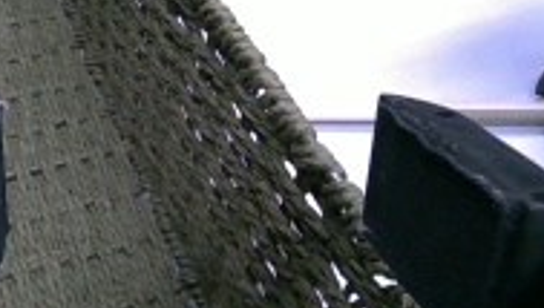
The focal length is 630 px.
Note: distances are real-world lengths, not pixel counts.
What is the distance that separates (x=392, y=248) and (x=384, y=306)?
1.56 inches

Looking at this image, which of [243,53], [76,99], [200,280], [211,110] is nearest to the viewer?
[243,53]

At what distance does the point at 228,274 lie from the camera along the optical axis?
213mm

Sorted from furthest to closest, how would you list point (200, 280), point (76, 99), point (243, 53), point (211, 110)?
point (76, 99)
point (200, 280)
point (211, 110)
point (243, 53)

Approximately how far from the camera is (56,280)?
0.235 meters

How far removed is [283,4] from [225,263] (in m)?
0.213

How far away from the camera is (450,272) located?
0.302 ft

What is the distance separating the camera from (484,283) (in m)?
0.085

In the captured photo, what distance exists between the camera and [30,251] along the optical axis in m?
0.239

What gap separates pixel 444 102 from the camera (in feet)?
1.176

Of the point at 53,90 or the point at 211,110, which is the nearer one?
the point at 211,110

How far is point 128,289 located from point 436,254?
0.170m

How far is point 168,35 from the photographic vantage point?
0.693 ft

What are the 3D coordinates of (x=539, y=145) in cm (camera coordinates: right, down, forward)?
(13.4, -0.5, 35.4)

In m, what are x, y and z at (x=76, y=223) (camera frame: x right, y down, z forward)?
(-0.082, 0.029, 0.252)

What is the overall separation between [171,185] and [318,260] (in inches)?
3.86

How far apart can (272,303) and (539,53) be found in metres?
0.285

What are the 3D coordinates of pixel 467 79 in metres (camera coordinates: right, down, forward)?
(0.106, -0.042, 0.375)

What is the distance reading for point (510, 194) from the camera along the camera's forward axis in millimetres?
82

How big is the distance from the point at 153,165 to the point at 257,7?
0.156 metres

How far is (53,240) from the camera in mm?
244

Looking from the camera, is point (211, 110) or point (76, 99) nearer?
point (211, 110)
